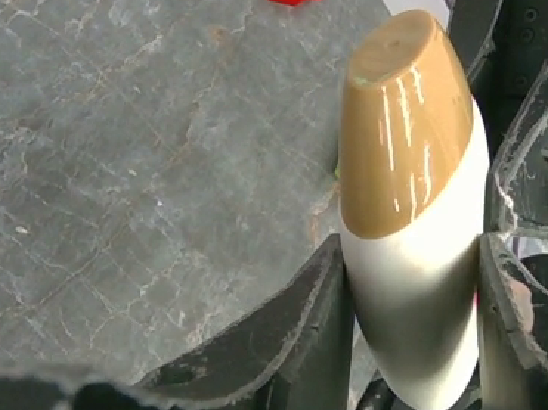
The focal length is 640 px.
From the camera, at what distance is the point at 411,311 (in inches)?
5.14

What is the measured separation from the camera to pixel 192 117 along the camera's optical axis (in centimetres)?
44.7

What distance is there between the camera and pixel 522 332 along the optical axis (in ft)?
0.27

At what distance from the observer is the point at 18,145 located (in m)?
0.37

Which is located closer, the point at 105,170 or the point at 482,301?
the point at 482,301

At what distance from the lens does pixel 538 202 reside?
16.8 centimetres

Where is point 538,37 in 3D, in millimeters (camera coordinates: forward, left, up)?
(215, -95, 61)

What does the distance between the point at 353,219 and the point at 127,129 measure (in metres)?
0.31

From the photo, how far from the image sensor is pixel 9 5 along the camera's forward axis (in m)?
0.39

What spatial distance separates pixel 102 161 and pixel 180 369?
1.073 feet

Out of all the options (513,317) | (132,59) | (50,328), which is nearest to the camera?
(513,317)

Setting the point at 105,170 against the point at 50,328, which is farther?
the point at 105,170

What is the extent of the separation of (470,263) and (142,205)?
29.2 centimetres

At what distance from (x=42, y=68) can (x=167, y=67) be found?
8.4 cm

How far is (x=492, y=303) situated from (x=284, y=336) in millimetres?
33

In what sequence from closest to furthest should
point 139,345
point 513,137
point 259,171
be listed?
point 513,137 → point 139,345 → point 259,171

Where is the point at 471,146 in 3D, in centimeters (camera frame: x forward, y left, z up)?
(12.4, -4.0, 1.2)

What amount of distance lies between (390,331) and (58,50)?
0.32 metres

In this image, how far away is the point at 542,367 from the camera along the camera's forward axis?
0.225ft

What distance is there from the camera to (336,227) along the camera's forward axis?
50.2cm

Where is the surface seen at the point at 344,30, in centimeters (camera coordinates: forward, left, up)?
(60.8, -6.9, 16.8)

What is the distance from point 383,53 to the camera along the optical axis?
0.380ft
